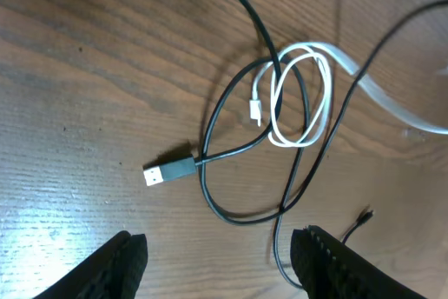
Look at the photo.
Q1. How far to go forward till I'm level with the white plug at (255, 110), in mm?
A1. about 173 mm

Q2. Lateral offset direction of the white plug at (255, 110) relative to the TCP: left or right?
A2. right

